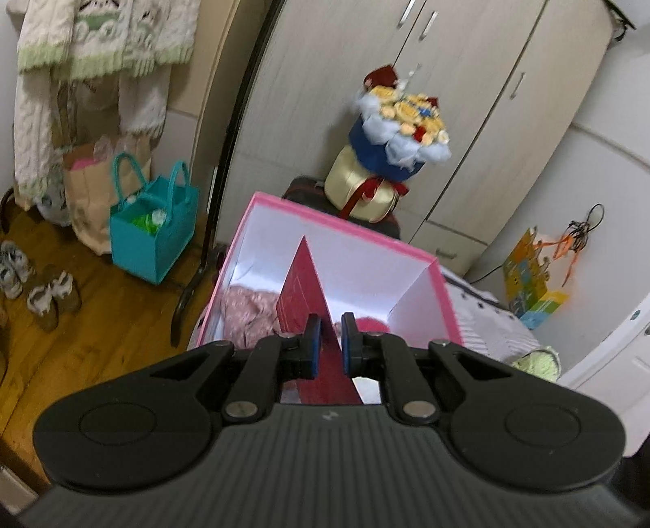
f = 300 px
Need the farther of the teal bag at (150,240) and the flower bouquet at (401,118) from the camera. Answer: Comparing the flower bouquet at (401,118) and the teal bag at (150,240), the more distant object is the teal bag.
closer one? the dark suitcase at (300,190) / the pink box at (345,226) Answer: Of the dark suitcase at (300,190) and the pink box at (345,226), the camera is closer to the pink box.
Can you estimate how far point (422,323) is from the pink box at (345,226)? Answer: The actual distance between the pink box at (345,226) and point (422,323) is close to 13.0 centimeters.
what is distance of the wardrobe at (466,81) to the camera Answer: The z-distance from the camera to the wardrobe at (466,81) is 75.3 centimeters.
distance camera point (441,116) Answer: The z-distance from the camera to point (441,116) is 83.3 centimeters.
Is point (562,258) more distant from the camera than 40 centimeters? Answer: yes
